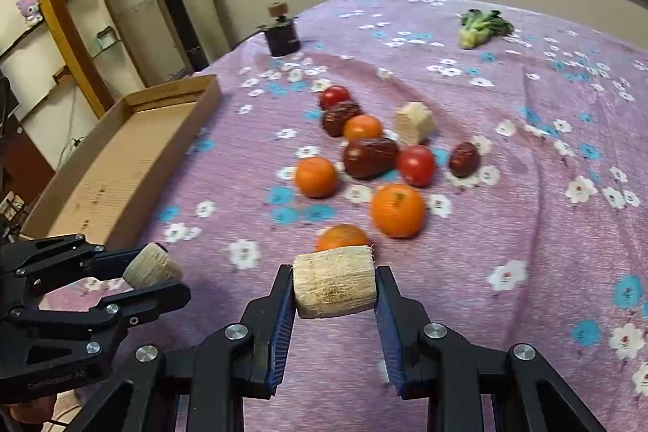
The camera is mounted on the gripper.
the pale wooden block near 334,282 is the destination; in depth from the camera, the big orange near 397,206 goes closer
The big orange near 397,206 is the target; the vertical direction the pale wooden block near 334,282 needs to travel in the image is up.
